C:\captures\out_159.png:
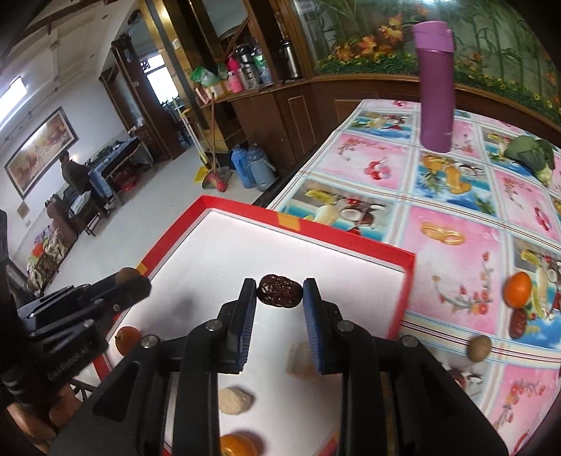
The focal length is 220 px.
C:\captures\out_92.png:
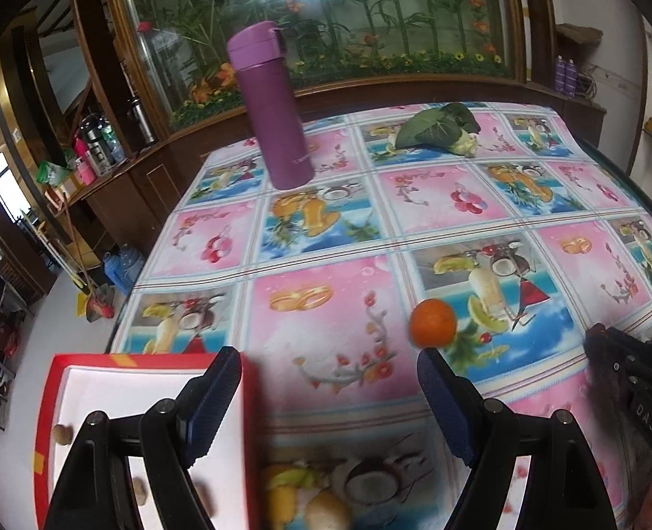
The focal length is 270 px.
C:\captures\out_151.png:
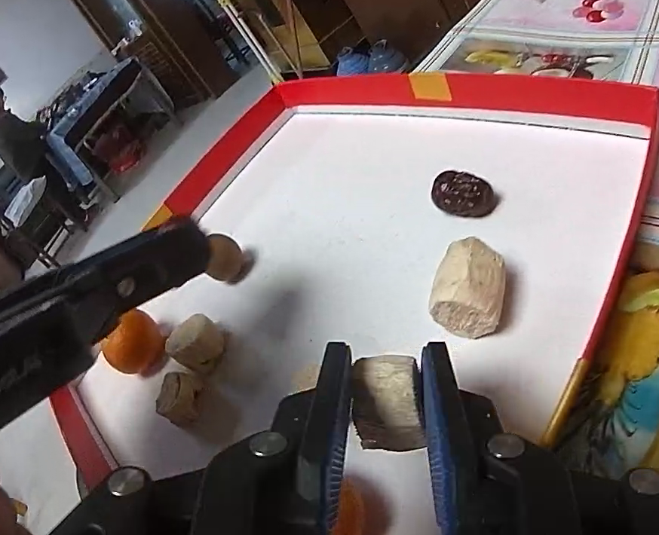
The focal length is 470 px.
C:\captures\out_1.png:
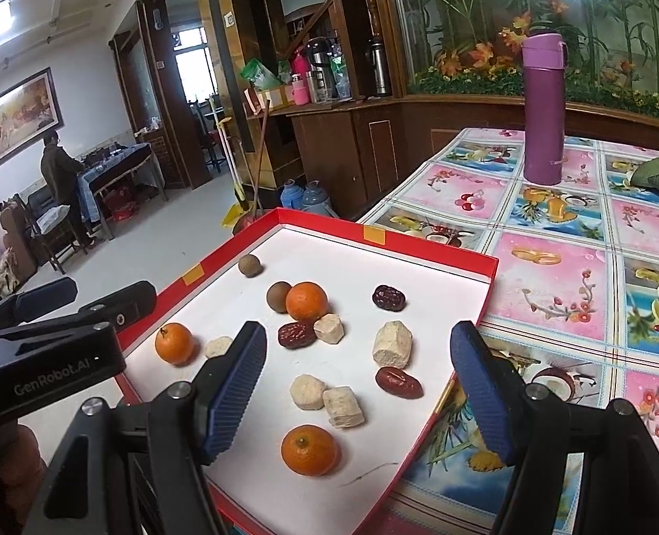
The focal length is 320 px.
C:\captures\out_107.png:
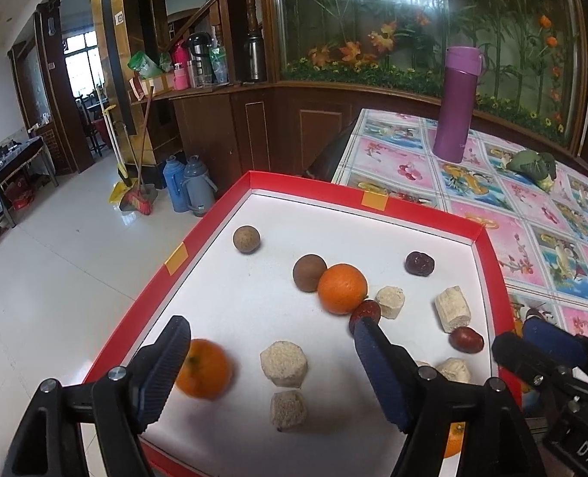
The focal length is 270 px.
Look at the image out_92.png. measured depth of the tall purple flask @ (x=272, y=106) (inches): 11.1
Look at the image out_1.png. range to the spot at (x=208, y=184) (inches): 136.4
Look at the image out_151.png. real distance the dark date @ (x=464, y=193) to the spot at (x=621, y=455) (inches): 4.7
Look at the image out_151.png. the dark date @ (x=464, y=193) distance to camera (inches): 7.3
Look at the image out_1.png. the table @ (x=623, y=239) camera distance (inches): 10.1
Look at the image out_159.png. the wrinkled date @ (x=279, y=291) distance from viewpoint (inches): 4.5
